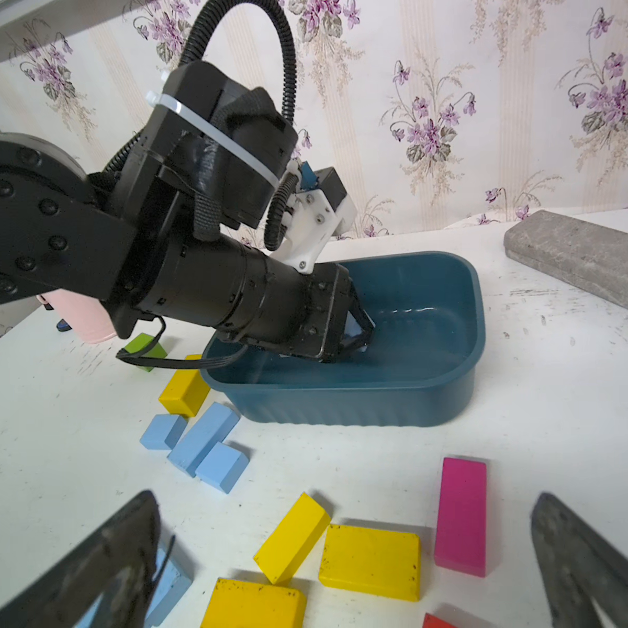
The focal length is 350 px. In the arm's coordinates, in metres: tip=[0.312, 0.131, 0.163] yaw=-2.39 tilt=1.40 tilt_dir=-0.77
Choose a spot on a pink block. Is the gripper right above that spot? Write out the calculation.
Pink block: pixel (462, 517)
Going straight down, the gripper lands: below the image
Gap right in the image ≈ 0.035 m
Gap up in the image ≈ 0.061 m
Image right, in the arm's axes = (cos(yaw), sin(yaw)) = (cos(-2.39), sin(-2.39)) = (-0.731, -0.683)
Image up, in the arm's axes = (-sin(yaw), cos(yaw)) = (0.683, -0.731)
Move = gap right · image right + gap up · image up = 0.035 · (-0.731, -0.683) + 0.061 · (0.683, -0.731) = (0.016, -0.068) m
Goal = tip + move = (0.312, 0.131) + (0.016, -0.068) = (0.328, 0.063) m
Length of the move = √(0.016² + (-0.068)²) = 0.070 m
Lined up (within 0.02 m)? 0.070 ≥ 0.02, so no
